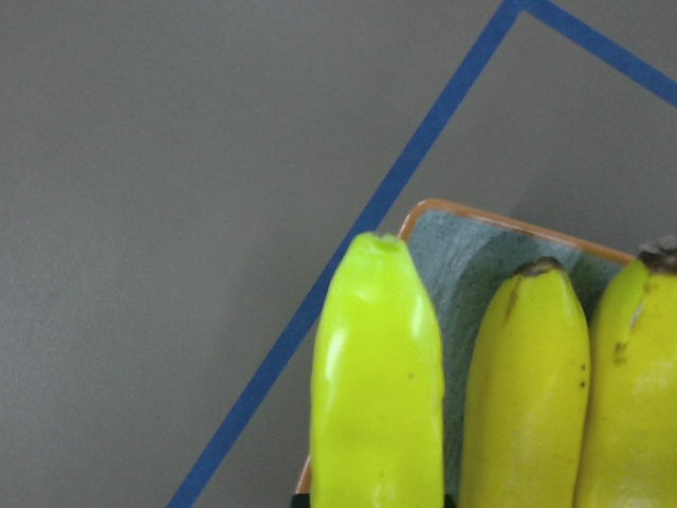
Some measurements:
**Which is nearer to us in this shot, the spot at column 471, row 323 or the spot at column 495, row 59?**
the spot at column 471, row 323

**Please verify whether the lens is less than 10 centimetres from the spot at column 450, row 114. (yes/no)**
no

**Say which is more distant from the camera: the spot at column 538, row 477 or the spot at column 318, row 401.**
the spot at column 538, row 477

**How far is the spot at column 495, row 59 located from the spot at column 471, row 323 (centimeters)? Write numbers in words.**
thirteen centimetres

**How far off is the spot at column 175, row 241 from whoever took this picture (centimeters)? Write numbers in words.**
twenty-three centimetres

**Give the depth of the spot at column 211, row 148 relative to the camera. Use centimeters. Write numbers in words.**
twenty-three centimetres

